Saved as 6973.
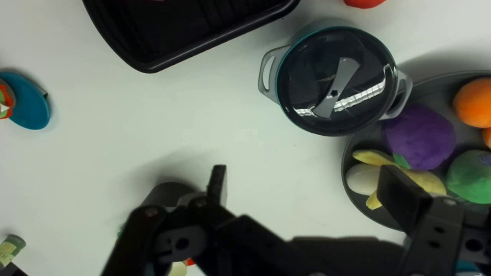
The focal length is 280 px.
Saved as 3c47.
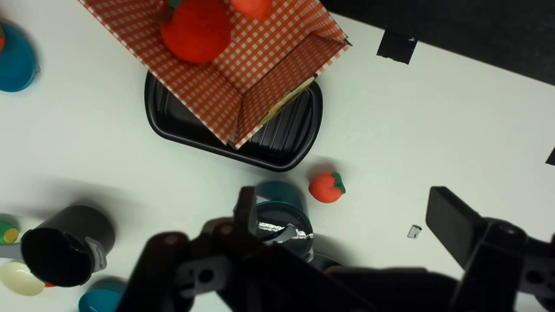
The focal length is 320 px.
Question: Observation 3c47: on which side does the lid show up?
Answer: left

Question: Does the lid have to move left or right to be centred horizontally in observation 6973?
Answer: left

